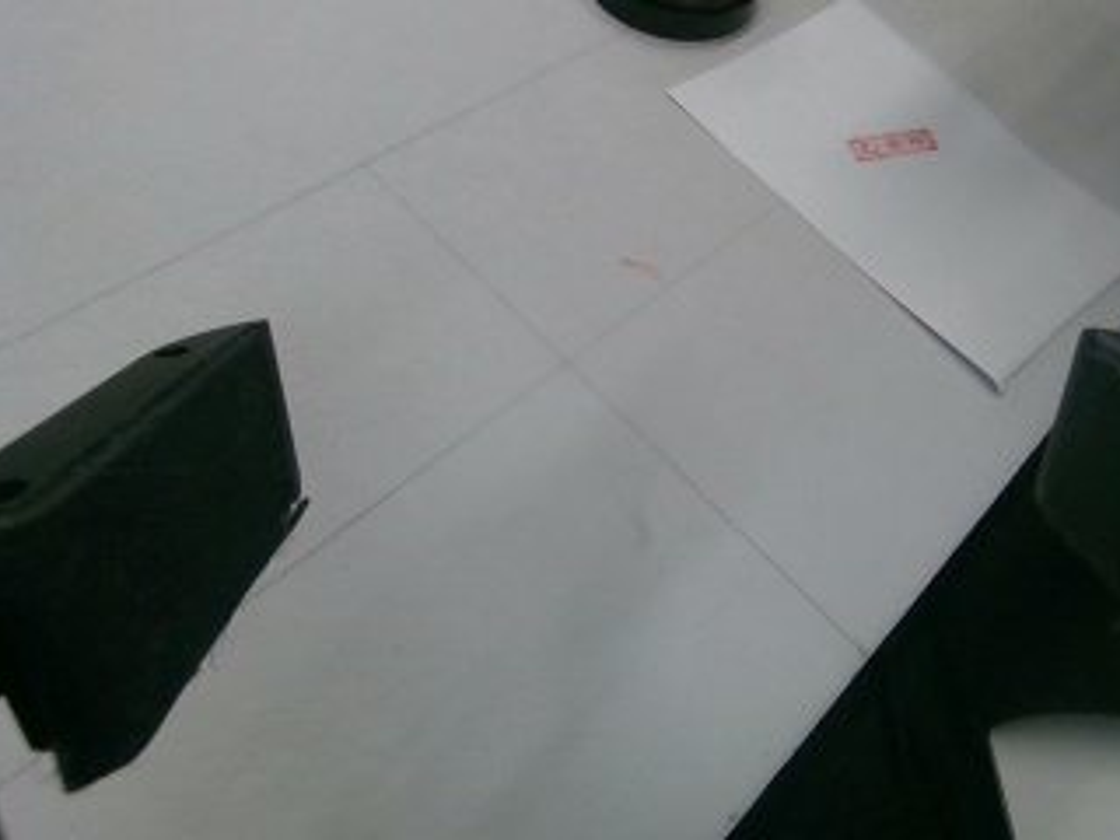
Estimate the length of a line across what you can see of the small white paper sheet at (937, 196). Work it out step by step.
Physical size ≈ 14.8 cm
Edge pixels: (760, 49), (1077, 313)
Apparent size = √((1077 - 760)² + (313 - 49)²) = 413 px
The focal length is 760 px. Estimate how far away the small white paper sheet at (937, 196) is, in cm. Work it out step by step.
Distance = focal length × physical size / apparent size = 760 × 14.8 / 413 = 27.2 cm
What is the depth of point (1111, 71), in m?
0.316
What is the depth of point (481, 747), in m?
0.160
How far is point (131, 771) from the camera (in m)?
0.148
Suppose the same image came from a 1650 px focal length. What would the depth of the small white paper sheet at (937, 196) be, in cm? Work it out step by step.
Distance = focal length × physical size / apparent size = 1650 × 14.8 / 413 = 59.1 cm
